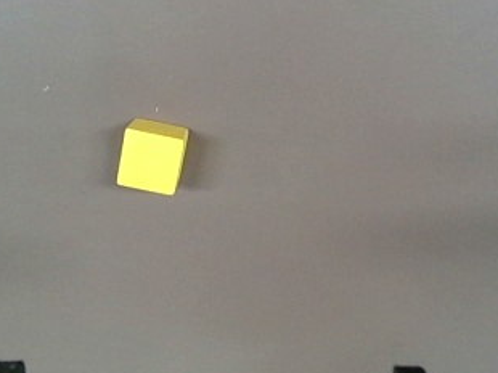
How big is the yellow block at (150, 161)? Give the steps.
True size ≈ 5.9 cm
Edge pixels: (145, 190), (159, 123)
Size in pixels = √((159 − 145)² + (190 − 123)²) = 68 px
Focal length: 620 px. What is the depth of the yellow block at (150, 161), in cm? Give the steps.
Depth = focal length × true size / size in pixels = 620 × 5.9 / 68 = 53.8 cm
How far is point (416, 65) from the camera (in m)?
0.549
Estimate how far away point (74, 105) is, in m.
0.555
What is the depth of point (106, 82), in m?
0.550
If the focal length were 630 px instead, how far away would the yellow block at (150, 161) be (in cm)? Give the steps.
Depth = focal length × true size / size in pixels = 630 × 5.9 / 68 = 54.7 cm
